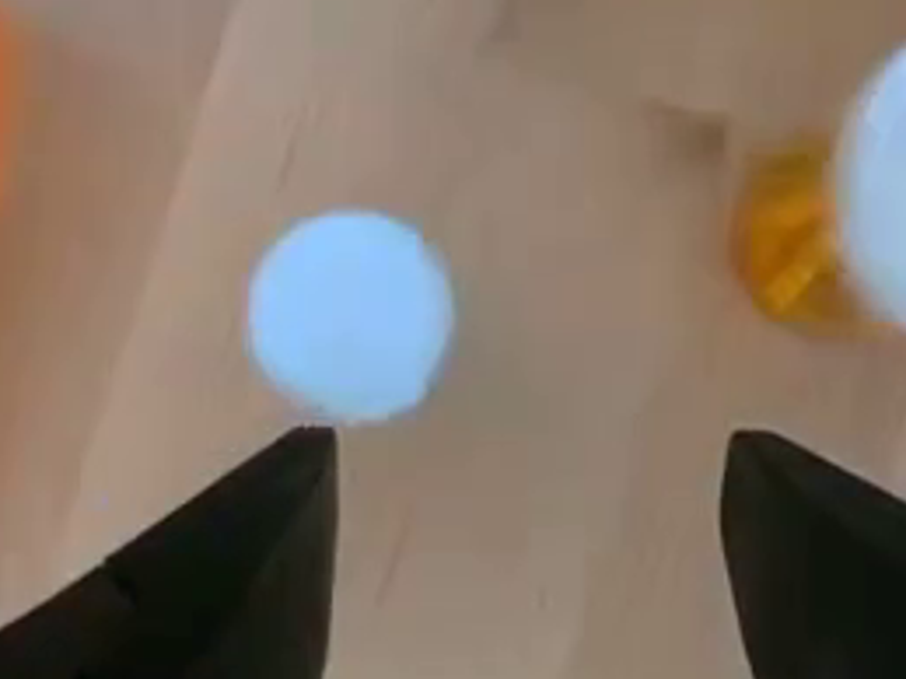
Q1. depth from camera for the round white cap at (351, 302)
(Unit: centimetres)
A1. 14.6 cm or so.

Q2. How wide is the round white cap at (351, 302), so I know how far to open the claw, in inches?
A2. Maybe 1.0 in.

